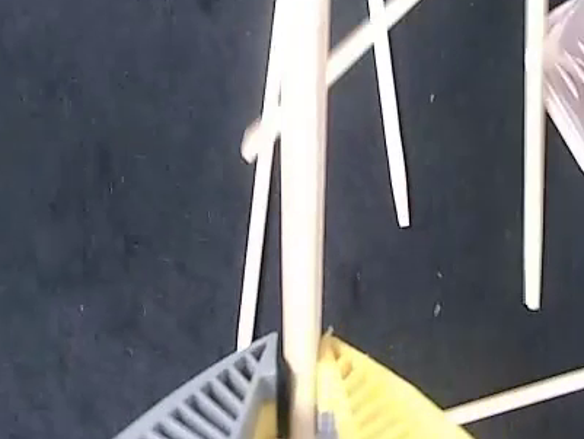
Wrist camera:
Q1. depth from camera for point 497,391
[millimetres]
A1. 261 millimetres

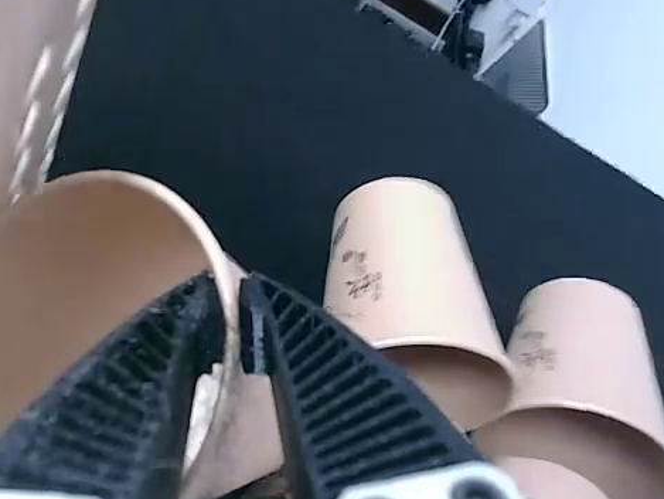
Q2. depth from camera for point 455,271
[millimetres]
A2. 234 millimetres

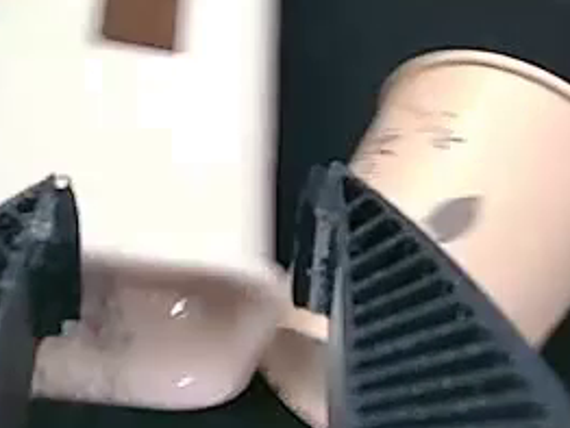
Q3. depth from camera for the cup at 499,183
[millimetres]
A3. 243 millimetres

